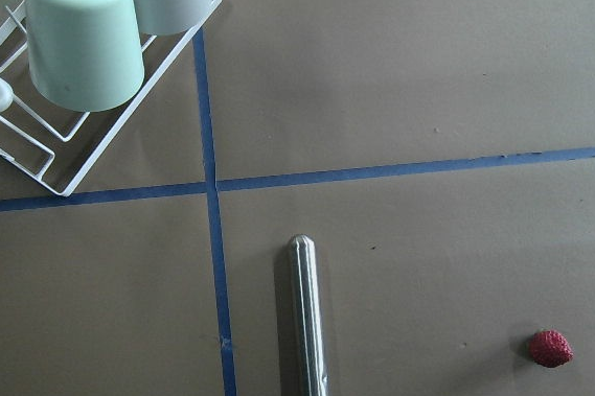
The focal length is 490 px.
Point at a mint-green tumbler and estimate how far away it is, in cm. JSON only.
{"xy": [85, 53], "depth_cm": 29.3}
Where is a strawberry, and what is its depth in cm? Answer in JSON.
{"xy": [550, 349], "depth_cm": 40.0}
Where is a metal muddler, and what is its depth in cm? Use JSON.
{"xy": [301, 247], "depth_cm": 40.4}
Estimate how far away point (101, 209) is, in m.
0.41
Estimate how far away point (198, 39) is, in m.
0.43
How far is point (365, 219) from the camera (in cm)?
42.6
